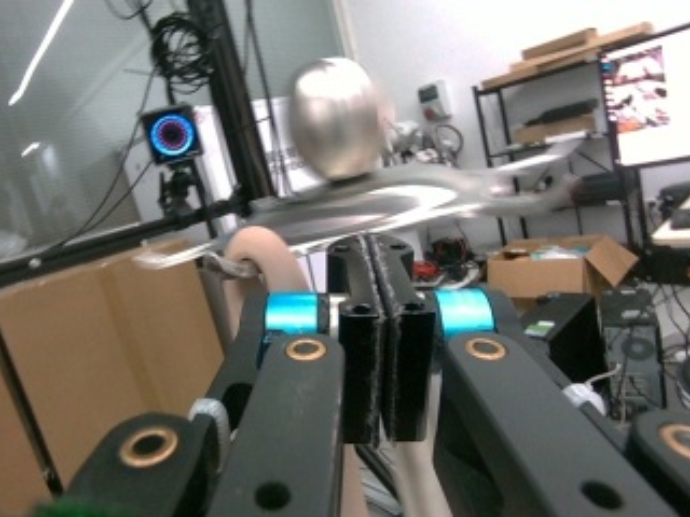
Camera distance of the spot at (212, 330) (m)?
2.037 m.
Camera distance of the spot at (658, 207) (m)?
2.565 m.
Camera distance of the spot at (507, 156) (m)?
3.092 m.
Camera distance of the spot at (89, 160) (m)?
2.479 m.
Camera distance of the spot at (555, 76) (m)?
2.854 m.
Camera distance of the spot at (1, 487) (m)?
1.478 m.
